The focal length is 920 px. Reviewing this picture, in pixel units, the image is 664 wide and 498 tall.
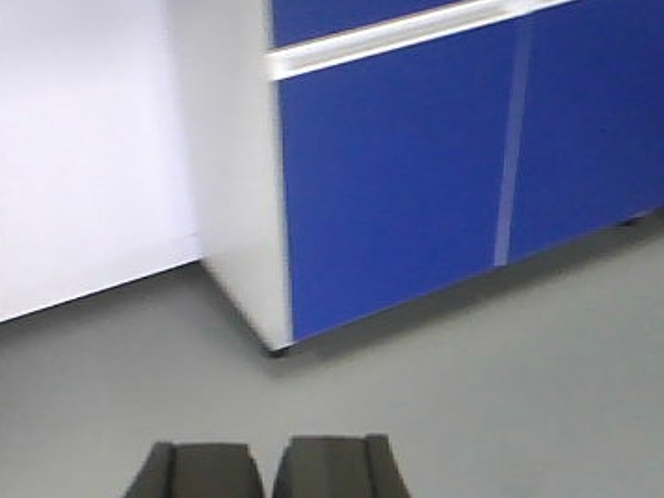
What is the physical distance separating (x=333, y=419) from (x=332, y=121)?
1.432 feet

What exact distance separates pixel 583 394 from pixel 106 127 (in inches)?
32.03

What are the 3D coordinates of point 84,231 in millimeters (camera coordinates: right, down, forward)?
(-401, -29, 1468)

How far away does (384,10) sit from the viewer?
1126 mm

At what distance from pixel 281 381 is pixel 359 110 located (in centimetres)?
44.8

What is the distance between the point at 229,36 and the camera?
115.6 centimetres

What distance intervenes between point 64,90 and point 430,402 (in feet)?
2.316

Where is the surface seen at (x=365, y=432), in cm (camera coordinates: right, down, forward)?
(4.8, 26.0, 130.1)

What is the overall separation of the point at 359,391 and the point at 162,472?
128.1cm

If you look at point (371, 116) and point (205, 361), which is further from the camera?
point (205, 361)

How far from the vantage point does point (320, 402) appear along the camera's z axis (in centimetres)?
135.5

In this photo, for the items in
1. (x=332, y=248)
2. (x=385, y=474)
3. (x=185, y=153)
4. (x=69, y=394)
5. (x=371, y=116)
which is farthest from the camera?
(x=185, y=153)

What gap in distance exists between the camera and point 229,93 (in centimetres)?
122.1

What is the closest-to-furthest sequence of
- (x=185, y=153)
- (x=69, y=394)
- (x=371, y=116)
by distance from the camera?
(x=371, y=116) < (x=69, y=394) < (x=185, y=153)

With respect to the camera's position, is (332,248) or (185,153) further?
(185,153)

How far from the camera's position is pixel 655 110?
1.483 meters

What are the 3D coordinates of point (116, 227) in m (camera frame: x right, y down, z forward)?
(-0.355, -0.035, 1.495)

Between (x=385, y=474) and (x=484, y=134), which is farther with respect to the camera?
(x=484, y=134)

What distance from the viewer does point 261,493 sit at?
0.109 meters

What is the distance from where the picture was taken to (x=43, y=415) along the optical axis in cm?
133.8

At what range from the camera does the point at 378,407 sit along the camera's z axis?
1342 mm

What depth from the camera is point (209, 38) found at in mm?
1217

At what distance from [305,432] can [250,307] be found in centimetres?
24.4
